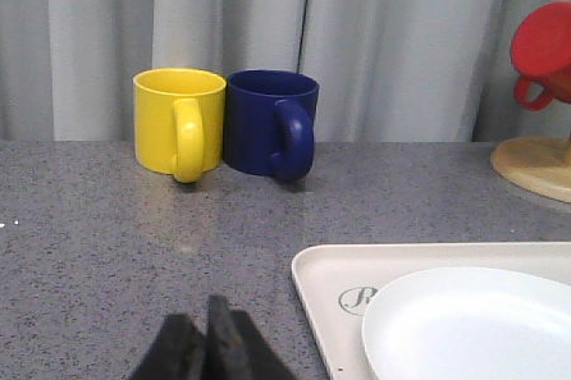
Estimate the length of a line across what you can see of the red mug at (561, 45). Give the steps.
Actual size: about 8.3 cm
Endpoints: (561, 1), (561, 100)
Size in pixels = 100 - 1 = 99 px
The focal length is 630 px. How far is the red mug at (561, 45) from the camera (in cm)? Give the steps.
Distance = focal length * actual size / size in pixels = 630 * 8.3 / 99 = 52.8 cm
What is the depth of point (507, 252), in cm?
47.8
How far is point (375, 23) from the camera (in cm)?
64.4
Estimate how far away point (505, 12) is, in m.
0.655
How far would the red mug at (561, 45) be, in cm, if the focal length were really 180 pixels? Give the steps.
Distance = focal length * actual size / size in pixels = 180 * 8.3 / 99 = 15.1 cm
